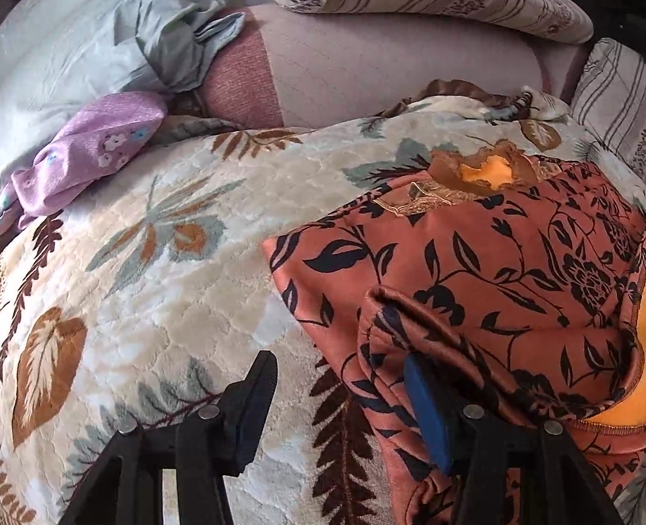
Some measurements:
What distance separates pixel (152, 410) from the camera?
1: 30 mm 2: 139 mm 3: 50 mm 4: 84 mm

2

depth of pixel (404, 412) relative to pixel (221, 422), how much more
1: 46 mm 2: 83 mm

1

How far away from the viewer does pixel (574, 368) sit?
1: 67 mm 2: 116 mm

2

